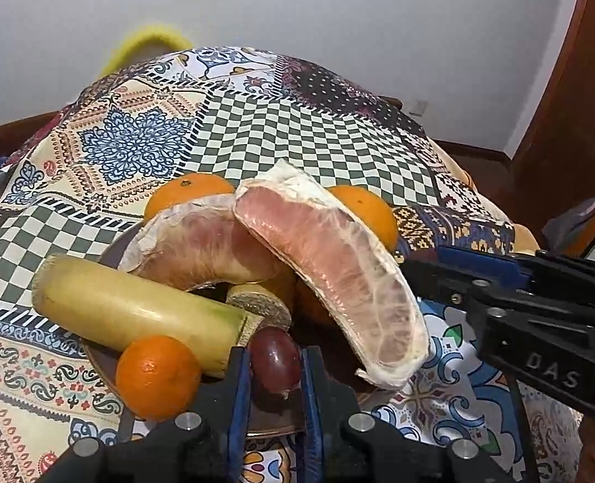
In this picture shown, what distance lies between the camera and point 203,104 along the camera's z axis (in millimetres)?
384

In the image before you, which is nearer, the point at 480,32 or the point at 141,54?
the point at 141,54

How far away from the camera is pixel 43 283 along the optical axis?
0.404 feet

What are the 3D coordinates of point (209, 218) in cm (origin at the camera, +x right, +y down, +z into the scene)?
(-4.2, -1.1, 16.0)

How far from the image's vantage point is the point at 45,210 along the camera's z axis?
212 millimetres

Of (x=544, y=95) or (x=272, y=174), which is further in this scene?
(x=544, y=95)

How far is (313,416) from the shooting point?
8.1cm

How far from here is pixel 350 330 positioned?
13.1 cm

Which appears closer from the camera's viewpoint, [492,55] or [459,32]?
[459,32]

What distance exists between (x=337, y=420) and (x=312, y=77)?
1.713 ft

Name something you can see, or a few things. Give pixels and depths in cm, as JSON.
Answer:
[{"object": "small dark red fruit", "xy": [276, 357], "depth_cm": 12.1}, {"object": "dark plate", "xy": [273, 426], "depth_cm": 12.1}, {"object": "small mandarin", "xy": [157, 377], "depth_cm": 10.6}]

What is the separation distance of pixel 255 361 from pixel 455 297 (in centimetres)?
9.0

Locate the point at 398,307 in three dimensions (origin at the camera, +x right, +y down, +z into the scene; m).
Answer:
(0.046, 0.029, 0.146)

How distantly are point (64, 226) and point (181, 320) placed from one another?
0.159 metres

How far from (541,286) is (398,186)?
0.663 ft

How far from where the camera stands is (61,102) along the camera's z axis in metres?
1.050

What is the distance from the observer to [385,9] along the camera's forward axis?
3.830 feet

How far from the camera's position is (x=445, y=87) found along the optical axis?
5.026 ft
